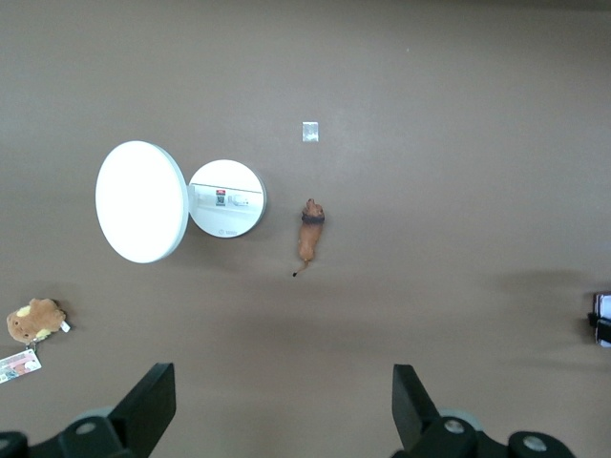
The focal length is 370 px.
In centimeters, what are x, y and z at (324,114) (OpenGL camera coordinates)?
(2.4, 18.5, -57.7)

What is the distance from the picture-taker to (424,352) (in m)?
0.613

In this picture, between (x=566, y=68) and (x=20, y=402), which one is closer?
(x=566, y=68)

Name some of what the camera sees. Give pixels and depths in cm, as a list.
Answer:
- lion statue (308,229): 54.4 cm

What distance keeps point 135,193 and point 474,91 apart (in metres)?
0.508

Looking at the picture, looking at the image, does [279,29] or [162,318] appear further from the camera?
[162,318]

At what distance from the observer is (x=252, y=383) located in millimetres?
623

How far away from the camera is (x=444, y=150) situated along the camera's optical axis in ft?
1.902

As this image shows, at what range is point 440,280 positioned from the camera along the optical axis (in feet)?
1.970

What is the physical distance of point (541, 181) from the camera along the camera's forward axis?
58.2 centimetres

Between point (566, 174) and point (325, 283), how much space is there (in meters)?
0.421

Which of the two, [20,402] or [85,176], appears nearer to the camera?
[85,176]

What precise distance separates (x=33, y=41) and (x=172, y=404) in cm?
67.4

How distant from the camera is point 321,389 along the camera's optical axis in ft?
2.041

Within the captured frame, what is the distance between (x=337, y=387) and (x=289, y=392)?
3.19 inches

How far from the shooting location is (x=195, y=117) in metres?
0.581

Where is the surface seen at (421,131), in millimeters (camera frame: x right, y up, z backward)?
(177, 160, -577)

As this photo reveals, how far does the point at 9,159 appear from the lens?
592 mm
